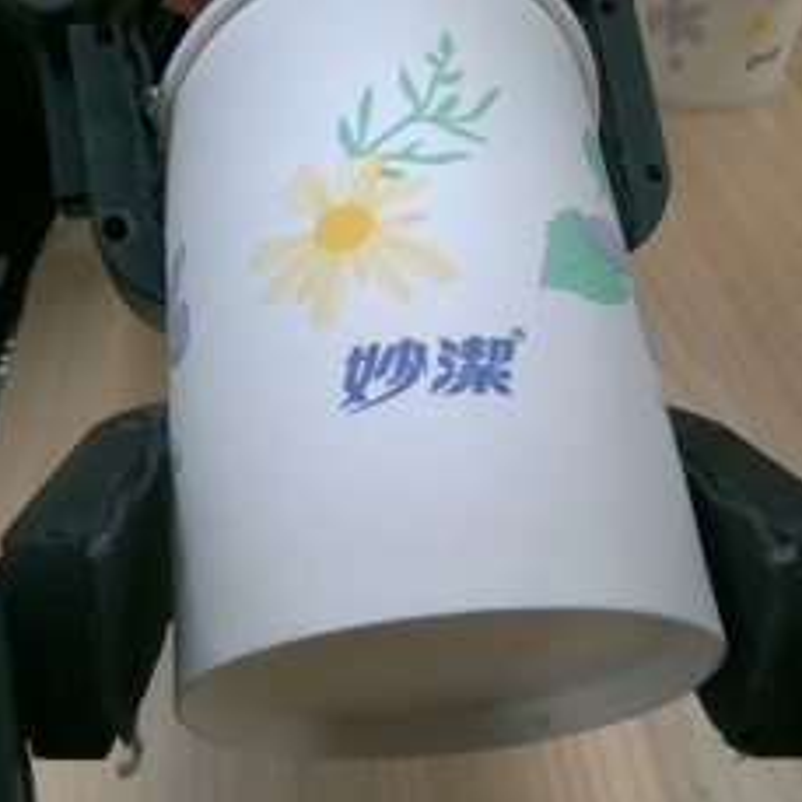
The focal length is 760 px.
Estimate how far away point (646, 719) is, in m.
0.178
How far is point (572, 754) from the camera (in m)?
0.177
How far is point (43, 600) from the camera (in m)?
0.068
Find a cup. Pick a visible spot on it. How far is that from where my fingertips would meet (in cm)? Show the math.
Where the fingertips would meet: pixel (398, 460), depth ≈ 11.2 cm
Cup: pixel (422, 432), depth ≈ 6.8 cm
Forward = object depth - fingertip depth = 6.8 - 11.2 = -4.4 cm
Right of the fingertips ≈ -0.1 cm
Down from the fingertips ≈ -0.5 cm
Straight-line distance = √(forward² + right² + down²) = √((-4.4)² + (-0.1)² + (-0.5)²) = 4.4 cm
